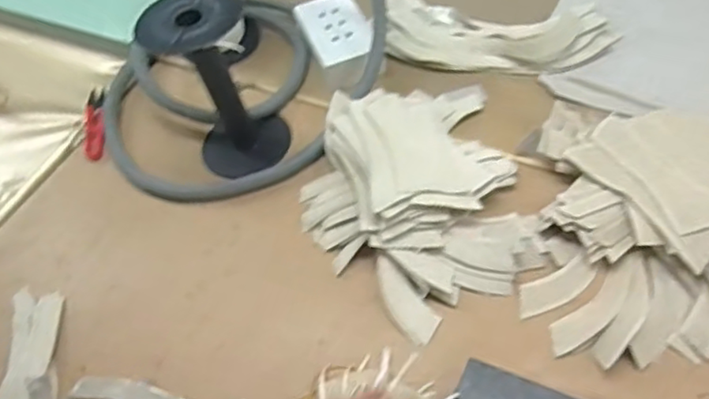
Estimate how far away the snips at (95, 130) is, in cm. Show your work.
Opposite edges: (94, 90), (93, 162)
Real span ≈ 8.2 cm
Span in pixels = √((94 - 93)² + (162 - 90)²) = 72 px
Focal length ≈ 630 px
Depth = focal length · real span / span in pixels = 630 · 8.2 / 72 = 71.8 cm
